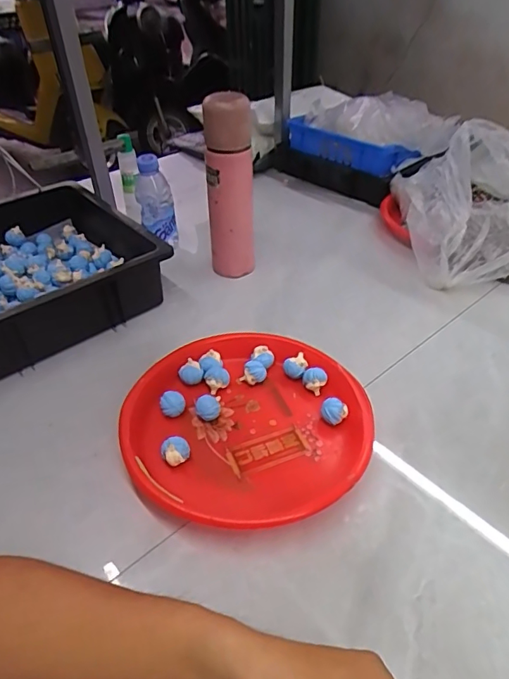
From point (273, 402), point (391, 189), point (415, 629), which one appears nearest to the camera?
point (415, 629)

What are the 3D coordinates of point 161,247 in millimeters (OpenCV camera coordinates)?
(-122, -121, 632)

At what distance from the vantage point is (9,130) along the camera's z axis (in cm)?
237.3

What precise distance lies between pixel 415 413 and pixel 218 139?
1.360 ft

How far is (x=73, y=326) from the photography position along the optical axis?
607 mm

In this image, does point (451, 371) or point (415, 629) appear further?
point (451, 371)

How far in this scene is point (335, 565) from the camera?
0.41 meters

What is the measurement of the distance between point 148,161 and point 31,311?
29.8 centimetres

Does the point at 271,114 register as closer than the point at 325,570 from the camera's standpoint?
No

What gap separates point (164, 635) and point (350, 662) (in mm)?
119

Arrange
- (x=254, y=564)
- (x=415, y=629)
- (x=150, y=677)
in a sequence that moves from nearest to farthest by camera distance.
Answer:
1. (x=150, y=677)
2. (x=415, y=629)
3. (x=254, y=564)

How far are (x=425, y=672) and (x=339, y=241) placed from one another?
24.42 inches

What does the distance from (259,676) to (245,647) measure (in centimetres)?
1.8

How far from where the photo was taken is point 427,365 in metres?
0.60

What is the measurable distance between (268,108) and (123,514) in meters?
0.87

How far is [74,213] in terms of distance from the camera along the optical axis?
30.38 inches

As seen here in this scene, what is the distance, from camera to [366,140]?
922 millimetres

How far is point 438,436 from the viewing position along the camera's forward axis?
52.1 cm

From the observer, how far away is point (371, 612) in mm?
386

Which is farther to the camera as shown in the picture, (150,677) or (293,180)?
(293,180)

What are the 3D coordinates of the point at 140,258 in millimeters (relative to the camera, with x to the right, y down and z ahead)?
(-146, -103, 616)

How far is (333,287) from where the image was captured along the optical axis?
71.6 centimetres

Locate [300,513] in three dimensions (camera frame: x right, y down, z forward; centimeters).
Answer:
(4.0, 15.1, 42.0)
